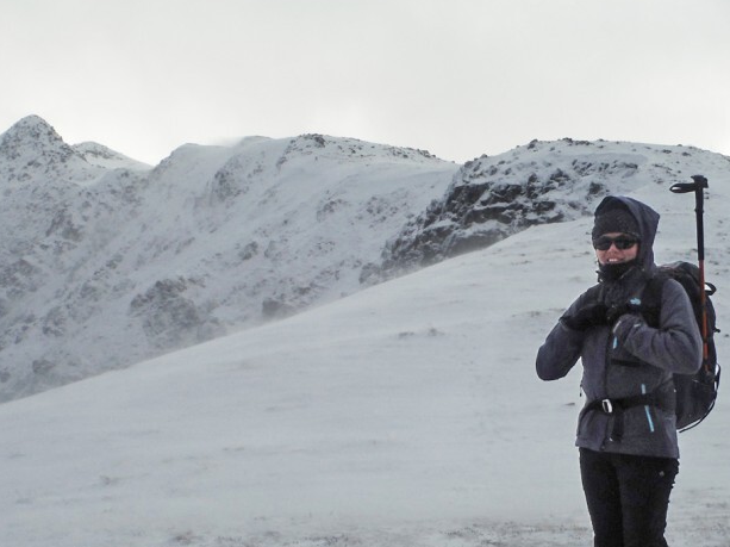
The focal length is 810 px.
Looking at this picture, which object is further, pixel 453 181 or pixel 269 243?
pixel 269 243

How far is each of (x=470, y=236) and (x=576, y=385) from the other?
33306 millimetres

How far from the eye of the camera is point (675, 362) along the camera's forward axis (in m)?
3.61

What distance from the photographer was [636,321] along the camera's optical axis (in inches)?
149

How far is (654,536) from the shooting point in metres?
3.68

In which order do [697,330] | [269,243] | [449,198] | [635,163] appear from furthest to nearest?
1. [269,243]
2. [449,198]
3. [635,163]
4. [697,330]

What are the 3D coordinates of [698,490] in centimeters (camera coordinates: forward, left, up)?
(816, -347, -225)

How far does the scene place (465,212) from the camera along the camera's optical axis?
163ft

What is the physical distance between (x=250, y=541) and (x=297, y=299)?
59759 millimetres

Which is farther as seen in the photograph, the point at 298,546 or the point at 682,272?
the point at 298,546

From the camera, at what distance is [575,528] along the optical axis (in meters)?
6.81

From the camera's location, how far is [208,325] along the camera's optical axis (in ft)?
249

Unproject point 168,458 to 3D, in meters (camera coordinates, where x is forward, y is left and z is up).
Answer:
(9.97, 2.46, -2.31)

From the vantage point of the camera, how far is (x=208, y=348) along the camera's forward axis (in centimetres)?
1977

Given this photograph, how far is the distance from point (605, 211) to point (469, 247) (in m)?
42.6

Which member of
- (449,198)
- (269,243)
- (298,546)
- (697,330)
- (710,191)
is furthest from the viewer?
(269,243)

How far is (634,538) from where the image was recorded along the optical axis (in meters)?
3.69

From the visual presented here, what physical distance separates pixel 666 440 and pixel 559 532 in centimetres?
337

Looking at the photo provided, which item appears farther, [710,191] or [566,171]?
[566,171]

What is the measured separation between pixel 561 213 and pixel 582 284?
22.6 meters

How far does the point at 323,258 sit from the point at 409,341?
54.2m

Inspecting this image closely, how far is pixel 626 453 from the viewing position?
3.71m

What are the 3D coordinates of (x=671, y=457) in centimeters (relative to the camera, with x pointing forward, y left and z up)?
(371, -144, -86)
